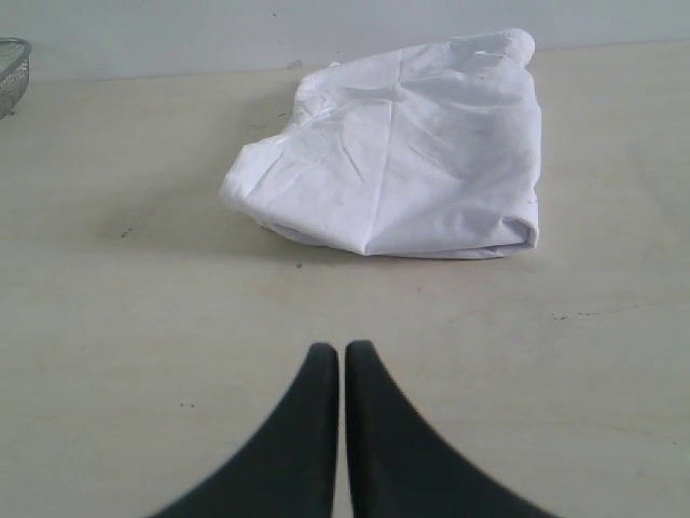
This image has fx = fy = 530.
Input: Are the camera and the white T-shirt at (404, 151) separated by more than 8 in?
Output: Yes
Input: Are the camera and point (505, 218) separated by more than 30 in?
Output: No
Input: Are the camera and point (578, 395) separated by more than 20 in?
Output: No
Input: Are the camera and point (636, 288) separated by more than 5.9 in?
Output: Yes
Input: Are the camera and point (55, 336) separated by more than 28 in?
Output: No
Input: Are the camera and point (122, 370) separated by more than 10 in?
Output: Yes
